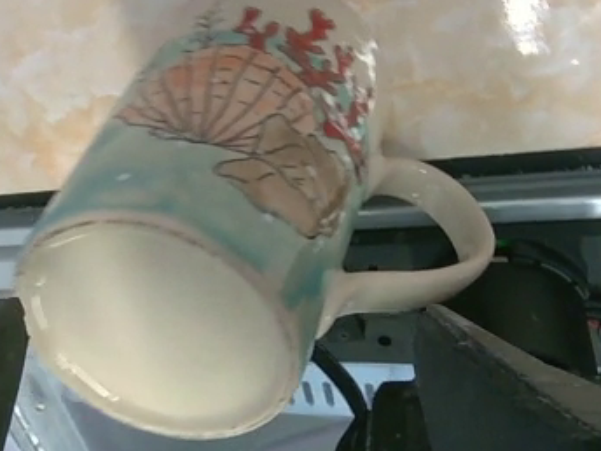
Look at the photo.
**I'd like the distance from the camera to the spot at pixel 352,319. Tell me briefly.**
The depth is 32.5 cm.

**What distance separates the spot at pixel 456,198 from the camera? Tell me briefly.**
Depth: 25.7 cm.

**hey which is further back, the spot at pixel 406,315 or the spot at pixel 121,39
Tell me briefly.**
Looks like the spot at pixel 406,315.

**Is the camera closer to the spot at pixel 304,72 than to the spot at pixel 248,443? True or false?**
True.

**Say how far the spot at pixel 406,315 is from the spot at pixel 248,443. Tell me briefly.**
About 14.6 cm.

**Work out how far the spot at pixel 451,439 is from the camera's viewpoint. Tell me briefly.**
12.8 cm or so.

